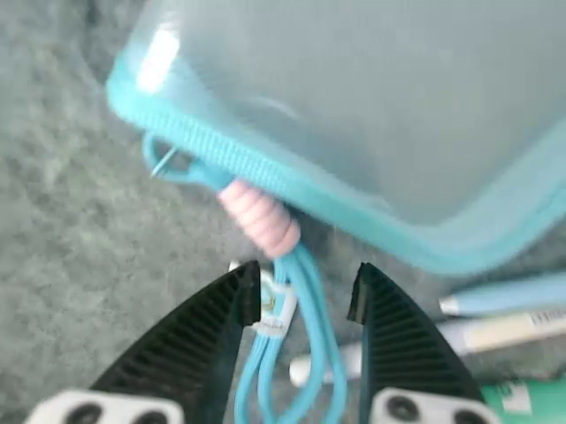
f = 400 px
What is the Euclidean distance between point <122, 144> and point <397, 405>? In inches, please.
About 4 inches.
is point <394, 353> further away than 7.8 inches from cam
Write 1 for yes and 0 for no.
0
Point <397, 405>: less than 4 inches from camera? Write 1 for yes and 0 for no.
1
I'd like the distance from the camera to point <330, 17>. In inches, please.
About 5 inches.
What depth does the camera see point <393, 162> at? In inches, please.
About 5 inches.
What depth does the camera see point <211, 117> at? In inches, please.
About 5 inches.
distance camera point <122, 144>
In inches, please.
About 5 inches.
